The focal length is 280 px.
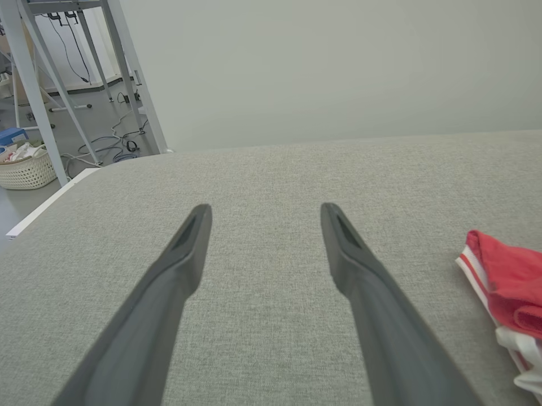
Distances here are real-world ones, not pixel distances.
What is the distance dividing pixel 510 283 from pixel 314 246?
140 mm

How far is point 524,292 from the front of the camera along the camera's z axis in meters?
0.158

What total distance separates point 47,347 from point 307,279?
215 millimetres

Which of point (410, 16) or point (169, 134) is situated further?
point (169, 134)

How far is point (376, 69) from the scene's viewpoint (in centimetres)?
58.1

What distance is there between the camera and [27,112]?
2048 millimetres

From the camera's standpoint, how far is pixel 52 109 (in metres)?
2.236

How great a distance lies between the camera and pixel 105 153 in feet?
4.712

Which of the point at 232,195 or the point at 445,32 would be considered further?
the point at 445,32

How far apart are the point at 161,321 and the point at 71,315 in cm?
22.6

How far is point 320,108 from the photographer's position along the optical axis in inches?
25.51

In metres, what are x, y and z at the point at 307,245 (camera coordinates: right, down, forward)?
(0.034, 0.039, 0.258)

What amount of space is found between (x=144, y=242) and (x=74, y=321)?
92 mm

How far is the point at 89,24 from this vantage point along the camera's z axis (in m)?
2.117

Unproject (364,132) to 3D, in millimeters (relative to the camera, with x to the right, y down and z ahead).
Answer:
(226, -171, 670)

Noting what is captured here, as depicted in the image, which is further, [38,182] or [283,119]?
[38,182]

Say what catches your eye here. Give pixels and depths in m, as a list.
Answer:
- wicker basket (20,170): 1.117 m

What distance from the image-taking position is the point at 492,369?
0.562 feet
